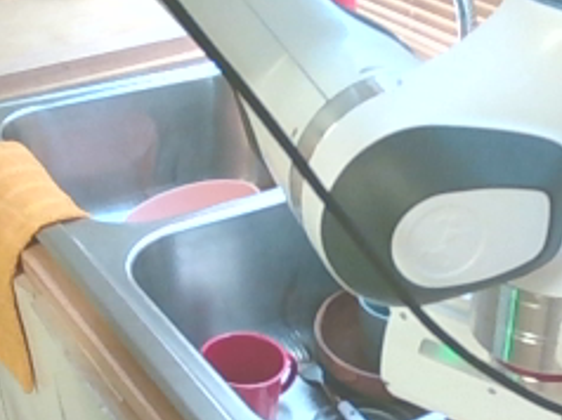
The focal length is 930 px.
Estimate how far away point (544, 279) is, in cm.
43.7
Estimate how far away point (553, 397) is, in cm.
50.3
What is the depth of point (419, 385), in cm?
56.0
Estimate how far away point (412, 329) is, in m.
0.541
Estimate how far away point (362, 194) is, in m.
0.373
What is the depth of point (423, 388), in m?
0.558
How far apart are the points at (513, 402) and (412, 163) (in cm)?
19.7
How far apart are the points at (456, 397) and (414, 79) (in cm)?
21.2
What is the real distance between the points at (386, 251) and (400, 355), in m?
0.183
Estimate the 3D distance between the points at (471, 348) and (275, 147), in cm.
16.1
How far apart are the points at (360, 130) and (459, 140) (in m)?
0.040
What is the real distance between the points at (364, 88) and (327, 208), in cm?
5.9
